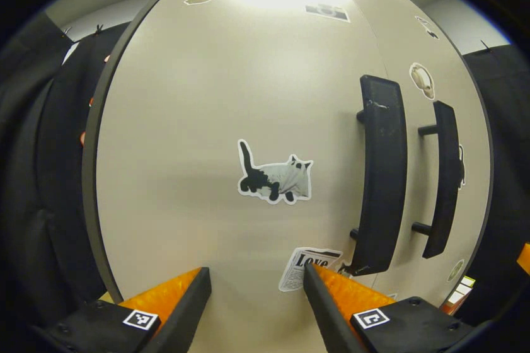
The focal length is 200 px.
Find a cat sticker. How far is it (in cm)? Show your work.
Pixel: (273, 181)
Edge pixels: (241, 167), (311, 187)
Size in the image = sqrt((311 - 241)^2 + (187 - 167)^2) = 73 px
True size ≈ 5.6 cm
Depth = focal length * true size / size in the image = 200 * 5.6 / 73 = 15.3 cm
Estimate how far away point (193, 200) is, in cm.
14.9
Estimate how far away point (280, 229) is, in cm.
15.1
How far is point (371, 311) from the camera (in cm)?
6.7
